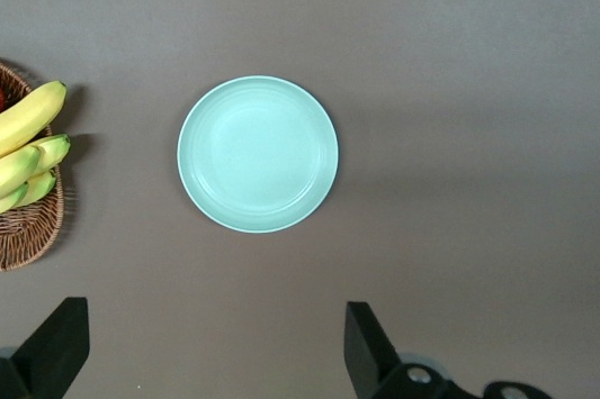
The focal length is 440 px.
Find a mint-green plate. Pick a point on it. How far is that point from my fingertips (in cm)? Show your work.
Where the fingertips would meet: at (218, 325), depth: about 16.4 cm
Mint-green plate: at (258, 139), depth: about 55.8 cm
Forward = object depth - fingertip depth = 55.8 - 16.4 = 39.4 cm
Right of the fingertips: about 2.7 cm
Down from the fingertips: about -8.9 cm
Total distance = sqrt(forward^2 + right^2 + down^2) = sqrt(39.4^2 + 2.7^2 + (-8.9)^2) = 40.5 cm
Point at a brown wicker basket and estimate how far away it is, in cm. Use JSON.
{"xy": [8, 241], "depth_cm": 58.4}
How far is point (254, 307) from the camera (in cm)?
61.3
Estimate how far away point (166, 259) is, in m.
0.600
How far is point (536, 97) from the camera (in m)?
0.544
